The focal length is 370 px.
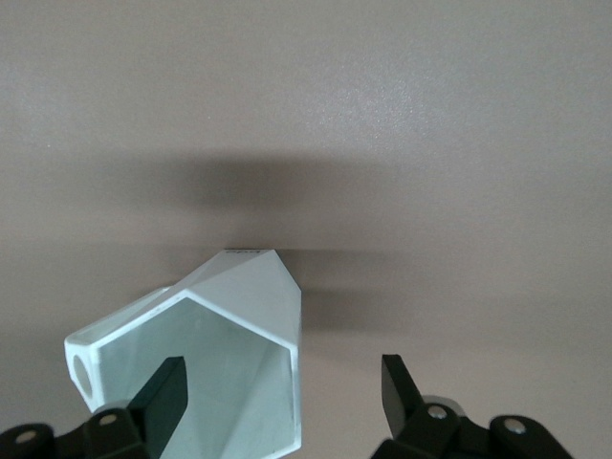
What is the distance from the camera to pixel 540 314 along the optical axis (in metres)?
0.23

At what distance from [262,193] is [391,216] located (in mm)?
78

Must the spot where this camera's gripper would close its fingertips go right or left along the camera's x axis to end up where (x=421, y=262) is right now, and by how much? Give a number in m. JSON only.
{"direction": "right", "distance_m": 0.080}

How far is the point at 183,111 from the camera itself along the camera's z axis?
212mm

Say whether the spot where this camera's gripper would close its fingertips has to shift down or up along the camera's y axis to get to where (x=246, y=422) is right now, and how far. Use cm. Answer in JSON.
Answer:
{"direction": "down", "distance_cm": 2.6}

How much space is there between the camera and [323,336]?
0.24 m

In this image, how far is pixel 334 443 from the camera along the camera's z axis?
25.8cm

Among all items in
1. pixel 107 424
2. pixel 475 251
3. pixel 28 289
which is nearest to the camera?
pixel 107 424

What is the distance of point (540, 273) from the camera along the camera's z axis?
0.733 ft

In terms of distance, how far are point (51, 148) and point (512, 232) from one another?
281mm

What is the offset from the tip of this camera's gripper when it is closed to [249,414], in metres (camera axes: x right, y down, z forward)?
(-0.017, 0.025, 0.006)

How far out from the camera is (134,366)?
0.533ft

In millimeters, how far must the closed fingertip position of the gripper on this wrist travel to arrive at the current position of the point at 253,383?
38

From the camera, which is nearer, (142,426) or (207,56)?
(142,426)

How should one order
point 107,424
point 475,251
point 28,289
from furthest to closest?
point 28,289 > point 475,251 > point 107,424

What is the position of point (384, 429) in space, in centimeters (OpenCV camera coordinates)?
(5.3, 13.7, 25.3)

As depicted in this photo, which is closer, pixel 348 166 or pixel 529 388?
pixel 348 166

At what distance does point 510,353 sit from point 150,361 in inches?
8.45

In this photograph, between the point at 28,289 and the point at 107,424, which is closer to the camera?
the point at 107,424

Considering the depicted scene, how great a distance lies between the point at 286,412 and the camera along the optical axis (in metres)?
0.16

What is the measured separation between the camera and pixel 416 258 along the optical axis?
225 millimetres

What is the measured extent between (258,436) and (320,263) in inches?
4.09

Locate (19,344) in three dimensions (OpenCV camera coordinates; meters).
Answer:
(-0.199, 0.078, 0.252)

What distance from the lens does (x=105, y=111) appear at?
0.21m

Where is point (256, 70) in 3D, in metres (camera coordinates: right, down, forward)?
(-0.029, -0.090, 0.205)

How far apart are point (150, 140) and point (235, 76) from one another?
6.2cm
